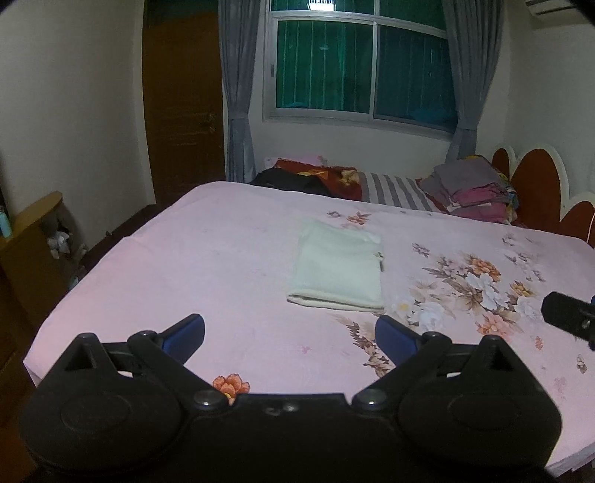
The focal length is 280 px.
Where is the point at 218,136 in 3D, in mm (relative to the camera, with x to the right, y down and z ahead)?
(-624, -985, 2191)

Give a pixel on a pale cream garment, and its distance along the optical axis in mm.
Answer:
(340, 273), 571 mm

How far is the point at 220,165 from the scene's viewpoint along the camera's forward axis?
2.308 metres

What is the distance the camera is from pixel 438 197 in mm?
1685

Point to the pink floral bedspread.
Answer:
(208, 267)

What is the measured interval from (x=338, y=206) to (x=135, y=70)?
8.253 feet

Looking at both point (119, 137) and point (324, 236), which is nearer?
point (324, 236)

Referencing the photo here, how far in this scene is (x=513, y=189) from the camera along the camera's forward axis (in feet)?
4.621

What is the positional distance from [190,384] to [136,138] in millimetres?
2897

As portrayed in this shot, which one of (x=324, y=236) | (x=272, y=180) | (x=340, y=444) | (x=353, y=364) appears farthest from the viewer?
(x=272, y=180)

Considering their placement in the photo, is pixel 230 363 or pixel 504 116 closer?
pixel 230 363

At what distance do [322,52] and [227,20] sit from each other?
0.799 metres

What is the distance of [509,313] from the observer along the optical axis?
466mm

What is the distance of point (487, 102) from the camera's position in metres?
1.634

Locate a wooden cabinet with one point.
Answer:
(33, 237)

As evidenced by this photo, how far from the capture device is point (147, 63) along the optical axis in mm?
1894

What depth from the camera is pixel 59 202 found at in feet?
4.517

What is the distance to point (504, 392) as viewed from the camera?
4.9cm

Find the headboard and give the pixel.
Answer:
(539,182)

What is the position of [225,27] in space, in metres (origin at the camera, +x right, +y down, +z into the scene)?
(-0.495, -1.703, 1.569)

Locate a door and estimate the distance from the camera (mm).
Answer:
(184,107), 2096 mm

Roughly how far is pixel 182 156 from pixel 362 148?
1597 millimetres
